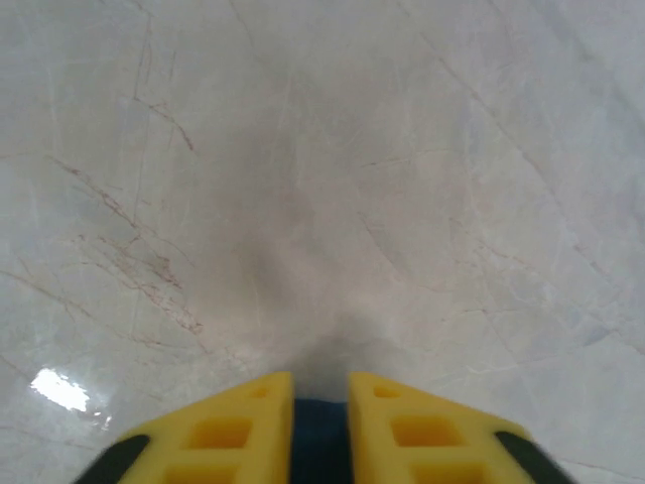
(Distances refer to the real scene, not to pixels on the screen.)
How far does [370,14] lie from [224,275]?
80 mm

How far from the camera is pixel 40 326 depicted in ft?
0.333

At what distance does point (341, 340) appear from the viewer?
118mm

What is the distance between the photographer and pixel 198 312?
10.9 cm

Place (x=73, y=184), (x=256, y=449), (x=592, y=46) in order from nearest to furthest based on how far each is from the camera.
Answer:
(x=256, y=449)
(x=73, y=184)
(x=592, y=46)

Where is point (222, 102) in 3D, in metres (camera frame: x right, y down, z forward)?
(-0.024, -0.036, 0.101)

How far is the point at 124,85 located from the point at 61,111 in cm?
1.6

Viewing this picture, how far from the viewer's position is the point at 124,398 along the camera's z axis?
0.358 ft

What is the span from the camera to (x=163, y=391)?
4.36 inches

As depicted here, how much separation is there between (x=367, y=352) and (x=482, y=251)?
0.047 m

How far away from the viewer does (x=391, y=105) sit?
0.109 metres

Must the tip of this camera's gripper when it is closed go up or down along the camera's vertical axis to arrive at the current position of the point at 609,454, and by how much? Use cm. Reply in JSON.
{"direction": "down", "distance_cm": 4.4}

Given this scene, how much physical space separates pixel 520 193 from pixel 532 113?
0.024 m

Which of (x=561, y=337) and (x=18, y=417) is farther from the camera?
(x=561, y=337)

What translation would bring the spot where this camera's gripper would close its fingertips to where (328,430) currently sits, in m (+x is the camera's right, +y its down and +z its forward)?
(0.002, 0.009, 0.001)

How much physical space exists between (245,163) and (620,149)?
11.9 centimetres

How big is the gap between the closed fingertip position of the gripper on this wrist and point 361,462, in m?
0.024

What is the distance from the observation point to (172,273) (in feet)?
0.347

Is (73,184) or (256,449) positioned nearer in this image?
(256,449)

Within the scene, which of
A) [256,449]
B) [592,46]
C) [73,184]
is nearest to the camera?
[256,449]

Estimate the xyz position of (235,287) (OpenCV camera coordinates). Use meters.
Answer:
(-0.023, 0.012, 0.110)

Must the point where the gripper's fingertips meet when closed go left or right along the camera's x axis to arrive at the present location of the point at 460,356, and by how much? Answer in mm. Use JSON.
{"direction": "right", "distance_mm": 46}

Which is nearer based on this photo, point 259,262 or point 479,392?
point 259,262

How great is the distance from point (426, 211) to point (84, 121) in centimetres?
9.4

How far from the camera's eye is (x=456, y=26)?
0.358 ft

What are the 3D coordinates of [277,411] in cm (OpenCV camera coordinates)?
(-0.7, 3.0, 7.1)

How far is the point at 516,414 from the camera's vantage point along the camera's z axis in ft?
0.446
